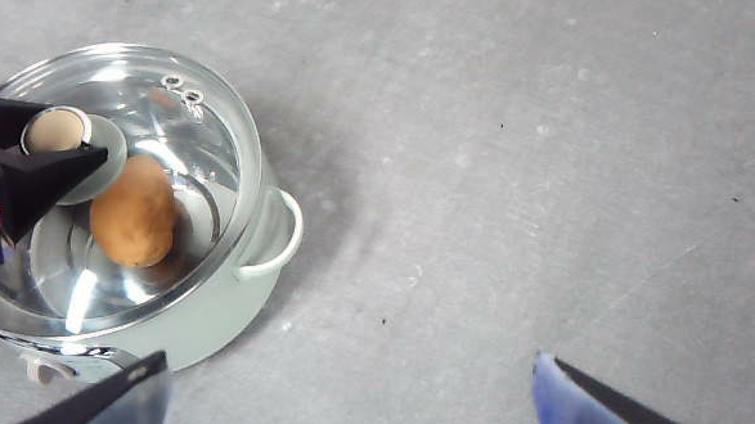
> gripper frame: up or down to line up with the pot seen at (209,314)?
Go down.
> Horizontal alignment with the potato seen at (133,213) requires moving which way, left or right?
Going by the photo, left.
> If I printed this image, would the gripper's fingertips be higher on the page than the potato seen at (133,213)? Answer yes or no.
No.
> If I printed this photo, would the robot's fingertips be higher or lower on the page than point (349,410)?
In the photo, the robot's fingertips appear higher than point (349,410).
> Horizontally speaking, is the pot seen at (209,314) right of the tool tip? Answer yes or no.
no
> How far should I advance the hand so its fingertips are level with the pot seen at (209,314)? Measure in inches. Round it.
I'd say 10 inches.
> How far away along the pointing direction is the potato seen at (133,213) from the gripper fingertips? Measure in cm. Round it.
Roughly 31 centimeters.
